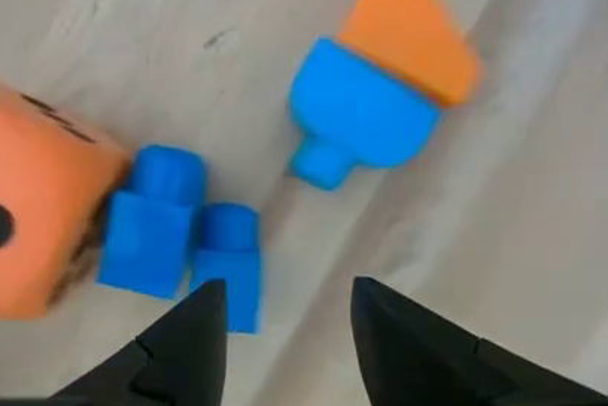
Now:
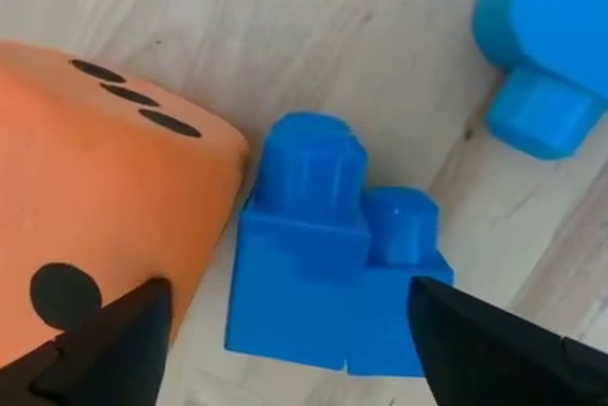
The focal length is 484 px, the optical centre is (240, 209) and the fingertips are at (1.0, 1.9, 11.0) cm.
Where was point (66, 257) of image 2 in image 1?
out of view
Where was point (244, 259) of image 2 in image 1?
[114, 221]
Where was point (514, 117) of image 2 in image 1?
[306, 162]
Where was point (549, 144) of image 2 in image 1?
[323, 179]
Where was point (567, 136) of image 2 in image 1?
[333, 175]
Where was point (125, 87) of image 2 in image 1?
[56, 115]
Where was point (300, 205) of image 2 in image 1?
[155, 193]
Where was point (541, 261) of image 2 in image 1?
[333, 265]
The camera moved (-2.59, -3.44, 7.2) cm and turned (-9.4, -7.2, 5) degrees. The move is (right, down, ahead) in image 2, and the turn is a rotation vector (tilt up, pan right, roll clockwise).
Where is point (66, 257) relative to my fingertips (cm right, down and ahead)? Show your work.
Same point in image 1: out of view, so can't triangulate
Depth ≈ 10.5 cm
Right of the camera = (x - centre x) * depth / focal length = (66 - 240) * 10.5 / 484 = -3.8 cm
Down from the camera = (y - centre y) * depth / focal length = (257 - 209) * 10.5 / 484 = 1.0 cm
From the fingertips = (right, down, depth) - fingertips = (-3.8, 1.0, 10.5) - (1.0, 1.9, 11.0) = (-4.8, -0.9, -0.5) cm
Is that point where the fingertips would close? maybe
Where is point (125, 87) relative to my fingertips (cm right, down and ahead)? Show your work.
Same point in image 1: (56, 115)
Lens distortion: small
Without the rotation = (56, 115) rotated by (9.4, 7.2, -5) degrees = (106, 49)
Shift in y = 49 - 87 = -38 px
Pixels from centre = 49 - 209 = -160 px
Depth = (focal length * move down - pixels from centre * move ahead) / shift = (484 * (-3.44) - (-160) * 7.2) / (-38) = (-1664.96 - (-1152)) / (-38) = -512.96 / (-38) = 13.5 cm
Right of the camera = (x - centre x) * depth / focal length = (125 - 240) * 13.5 / 484 = -3.2 cm
Down from the camera = (y - centre y) * depth / focal length = (87 - 209) * 13.5 / 484 = -3.4 cm
From the fingertips = (right, down, depth) - fingertips = (-3.2, -3.4, 13.5) - (1.0, 1.9, 11.0) = (-4.2, -5.3, 2.5) cm
Is that point where the fingertips would close? no
